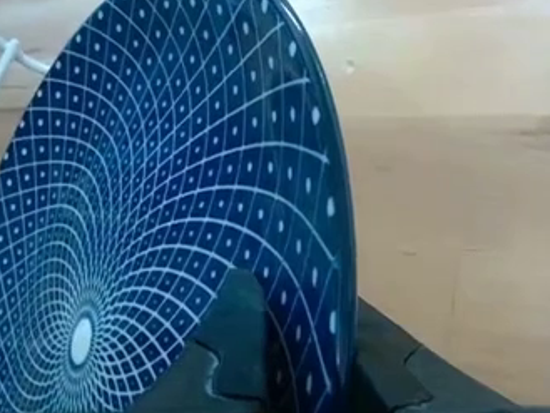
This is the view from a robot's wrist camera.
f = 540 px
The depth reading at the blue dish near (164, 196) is 146mm.
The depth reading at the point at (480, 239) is 142mm.
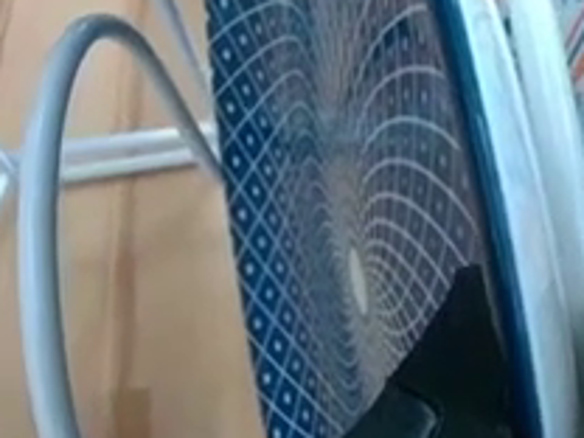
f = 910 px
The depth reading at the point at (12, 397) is 314mm.
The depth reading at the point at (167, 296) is 324mm.
